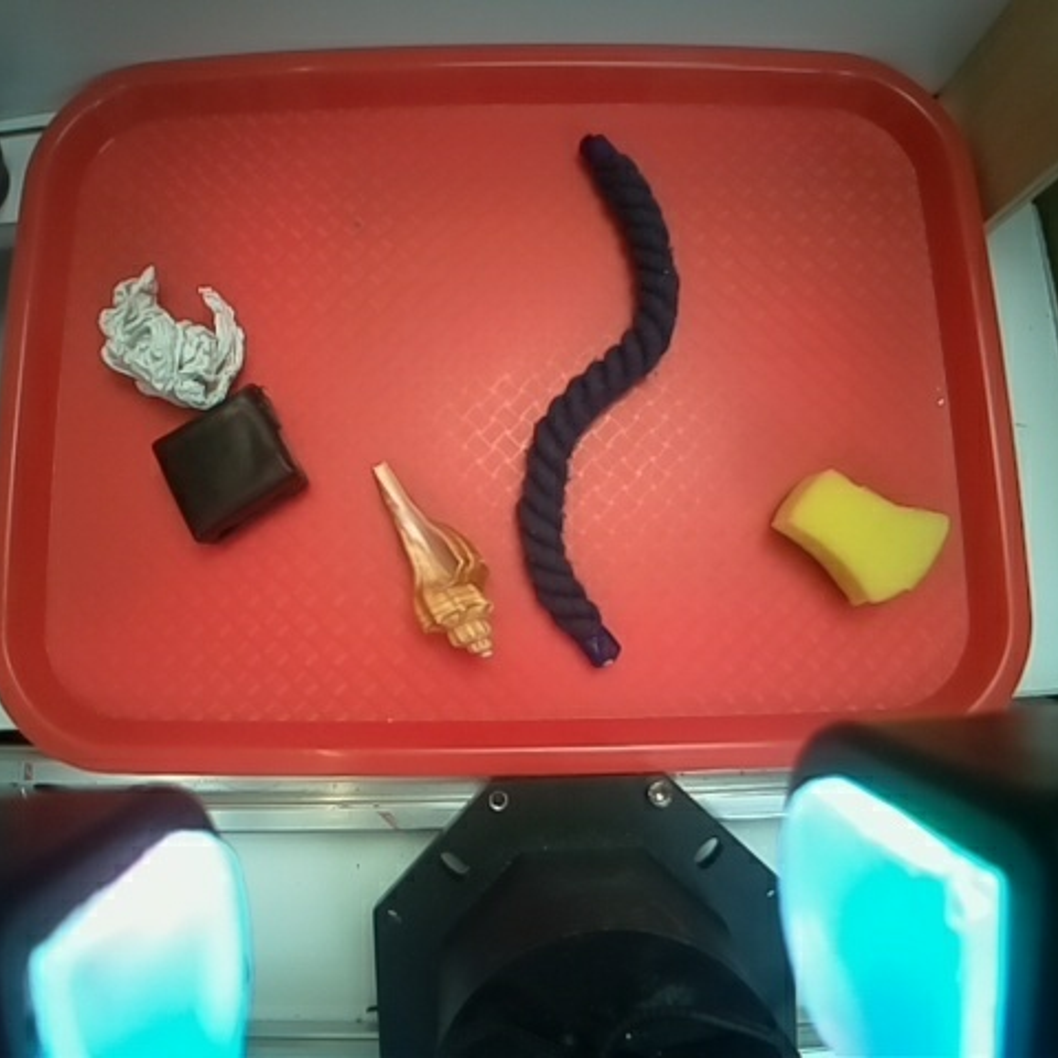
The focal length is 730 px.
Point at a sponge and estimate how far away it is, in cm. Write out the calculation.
Location: (860, 532)
Edge pixels: (777, 510), (928, 571)
Span in the image = sqrt((928 - 777)**2 + (571 - 510)**2) = 163 px
True span ~ 5.9 cm
Depth = focal length * true span / span in the image = 730 * 5.9 / 163 = 26.4 cm
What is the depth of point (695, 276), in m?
0.304
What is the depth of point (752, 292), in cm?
30.4
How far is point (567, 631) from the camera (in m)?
0.283
